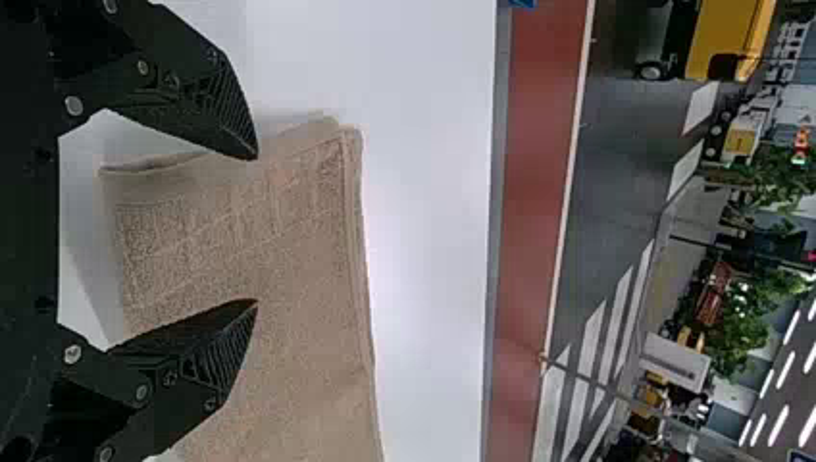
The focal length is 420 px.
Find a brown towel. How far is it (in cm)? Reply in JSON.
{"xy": [235, 230], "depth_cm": 26.4}
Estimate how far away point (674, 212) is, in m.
6.079
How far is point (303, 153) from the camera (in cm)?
28.6
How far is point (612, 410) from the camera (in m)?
6.831
